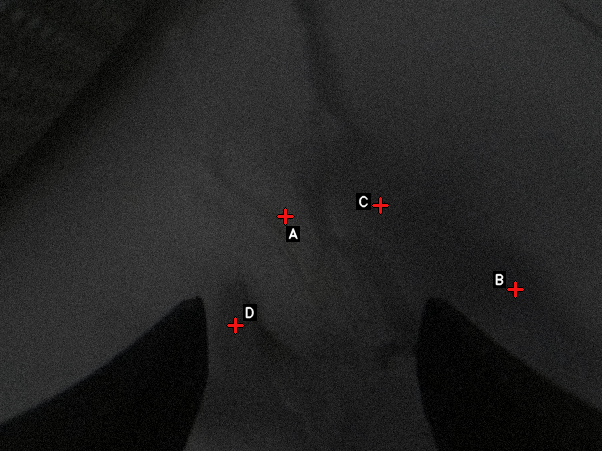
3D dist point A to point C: 1.1 inches.
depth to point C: 5.4 inches.
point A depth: 5.3 inches.
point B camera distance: 5.4 inches.
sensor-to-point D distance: 5.4 inches.
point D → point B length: 3.3 inches.
